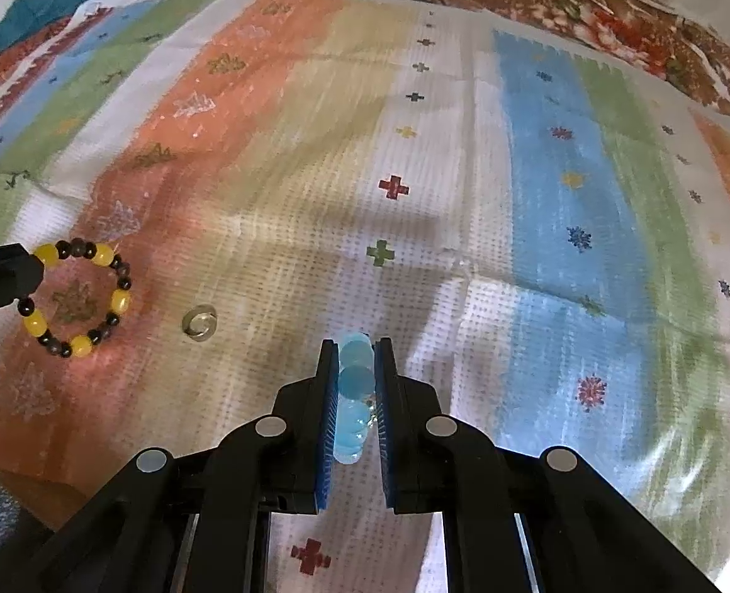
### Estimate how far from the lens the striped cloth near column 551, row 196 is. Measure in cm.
26.5 centimetres.

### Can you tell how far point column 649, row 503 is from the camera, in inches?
6.6 inches.

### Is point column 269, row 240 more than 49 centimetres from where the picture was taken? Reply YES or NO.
NO.

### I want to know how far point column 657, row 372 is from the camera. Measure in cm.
20.5 centimetres.

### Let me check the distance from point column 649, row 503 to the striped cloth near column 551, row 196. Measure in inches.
9.2 inches.

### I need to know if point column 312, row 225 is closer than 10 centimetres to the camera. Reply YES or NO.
NO.

